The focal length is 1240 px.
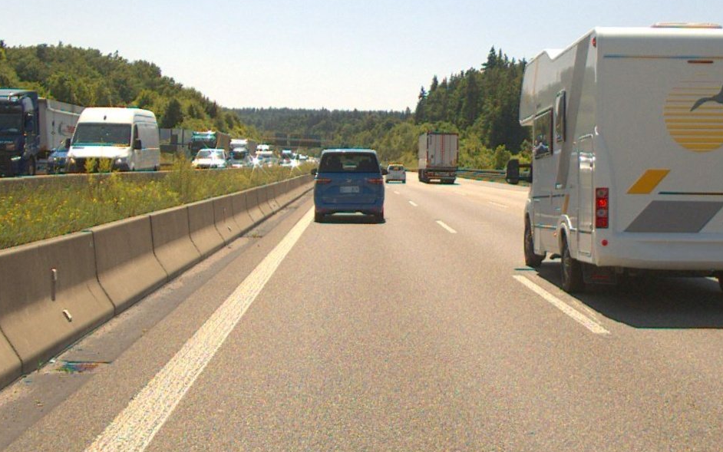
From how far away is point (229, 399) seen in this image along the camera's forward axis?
7968 millimetres

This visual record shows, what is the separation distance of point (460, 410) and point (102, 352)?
12.2 feet

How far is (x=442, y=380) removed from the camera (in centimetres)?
875

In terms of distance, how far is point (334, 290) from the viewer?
14801 mm

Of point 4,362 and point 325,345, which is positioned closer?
point 4,362

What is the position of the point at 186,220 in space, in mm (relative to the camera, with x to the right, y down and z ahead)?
(-2671, -78, 19012)

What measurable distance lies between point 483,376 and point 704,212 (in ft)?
13.4

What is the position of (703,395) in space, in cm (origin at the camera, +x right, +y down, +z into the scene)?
(227, 107, 826)

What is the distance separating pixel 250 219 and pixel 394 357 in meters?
19.7

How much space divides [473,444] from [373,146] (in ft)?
83.3

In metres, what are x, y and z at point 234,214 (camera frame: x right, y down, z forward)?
(-2.70, -0.24, 26.43)

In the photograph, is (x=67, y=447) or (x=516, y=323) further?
(x=516, y=323)

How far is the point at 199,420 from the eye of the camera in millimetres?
7377

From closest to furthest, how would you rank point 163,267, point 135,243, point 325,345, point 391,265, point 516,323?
point 325,345
point 516,323
point 135,243
point 163,267
point 391,265

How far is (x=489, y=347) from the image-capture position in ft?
34.0

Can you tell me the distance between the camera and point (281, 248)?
853 inches

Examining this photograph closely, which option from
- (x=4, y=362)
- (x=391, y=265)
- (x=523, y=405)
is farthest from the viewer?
(x=391, y=265)

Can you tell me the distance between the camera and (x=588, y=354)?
10013mm

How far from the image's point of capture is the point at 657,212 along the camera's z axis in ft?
39.5

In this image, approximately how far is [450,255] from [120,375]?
12.1 metres

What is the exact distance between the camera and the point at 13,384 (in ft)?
28.2

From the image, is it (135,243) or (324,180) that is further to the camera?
(324,180)

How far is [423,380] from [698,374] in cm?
210
